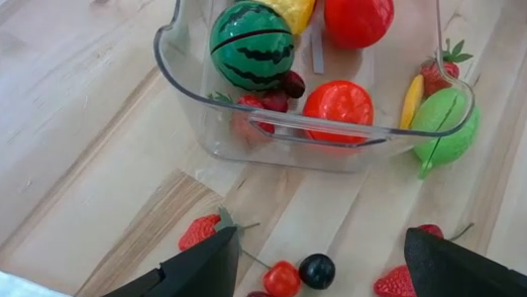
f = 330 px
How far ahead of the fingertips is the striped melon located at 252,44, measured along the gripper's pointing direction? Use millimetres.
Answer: 136 millimetres
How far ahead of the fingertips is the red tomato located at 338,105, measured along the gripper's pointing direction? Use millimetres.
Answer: 140 millimetres
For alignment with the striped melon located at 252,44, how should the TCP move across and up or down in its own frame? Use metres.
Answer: 0.037 metres left; 0.068 metres up
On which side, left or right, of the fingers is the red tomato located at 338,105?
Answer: right
